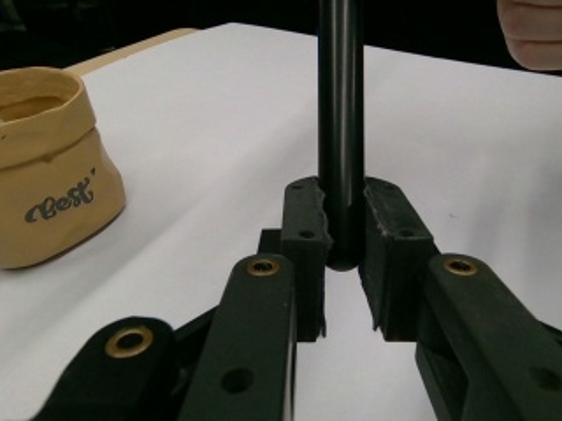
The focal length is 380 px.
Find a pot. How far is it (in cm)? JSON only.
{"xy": [28, 165], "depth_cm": 17.3}
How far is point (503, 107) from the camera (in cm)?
36.1
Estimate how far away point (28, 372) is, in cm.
15.9
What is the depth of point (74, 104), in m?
0.18
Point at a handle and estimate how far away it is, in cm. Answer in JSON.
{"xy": [339, 132], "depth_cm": 9.3}
